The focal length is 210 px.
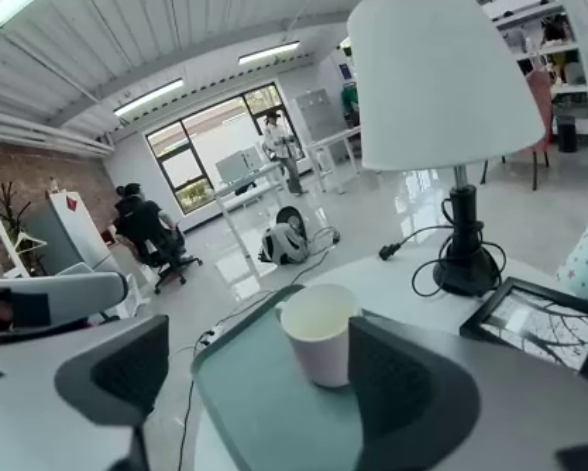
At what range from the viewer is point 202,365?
30.0 cm

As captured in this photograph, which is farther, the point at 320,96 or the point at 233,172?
the point at 320,96

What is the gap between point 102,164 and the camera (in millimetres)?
3315

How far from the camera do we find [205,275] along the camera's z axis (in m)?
2.21

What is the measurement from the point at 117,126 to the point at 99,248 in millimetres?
3142

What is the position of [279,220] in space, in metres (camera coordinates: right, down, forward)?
(-0.134, -0.143, 2.072)

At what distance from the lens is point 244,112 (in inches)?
161.67

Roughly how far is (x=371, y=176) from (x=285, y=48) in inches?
102.27

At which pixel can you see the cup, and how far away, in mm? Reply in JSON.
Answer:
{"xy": [320, 334], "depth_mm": 191}

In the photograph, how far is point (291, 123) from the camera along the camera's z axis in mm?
4523

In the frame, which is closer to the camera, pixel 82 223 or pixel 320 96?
pixel 82 223

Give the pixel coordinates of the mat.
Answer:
[268,433]

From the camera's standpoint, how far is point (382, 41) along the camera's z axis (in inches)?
6.16

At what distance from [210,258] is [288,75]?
444.1cm

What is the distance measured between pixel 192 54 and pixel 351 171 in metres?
3.20

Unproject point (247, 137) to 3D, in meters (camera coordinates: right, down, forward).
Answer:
(-0.972, -2.153, 4.301)

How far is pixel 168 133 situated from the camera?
366.1 cm

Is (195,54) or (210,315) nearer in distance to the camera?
(210,315)

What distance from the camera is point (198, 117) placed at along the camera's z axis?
378.7 centimetres
